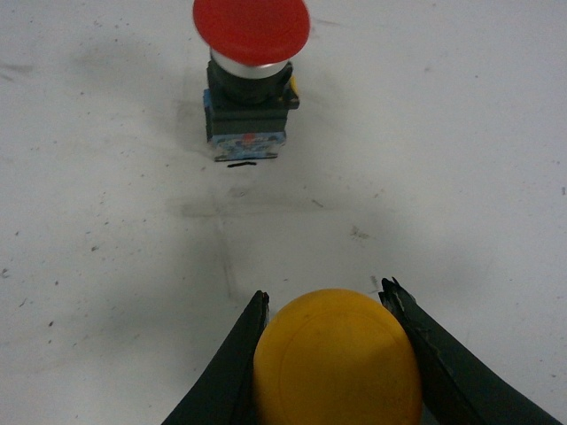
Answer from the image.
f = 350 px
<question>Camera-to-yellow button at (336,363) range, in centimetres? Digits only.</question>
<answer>7.2</answer>
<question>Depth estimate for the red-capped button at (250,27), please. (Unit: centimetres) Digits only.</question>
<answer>11.3</answer>
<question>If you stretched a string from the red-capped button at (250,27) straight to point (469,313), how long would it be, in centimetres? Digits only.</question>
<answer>16.0</answer>
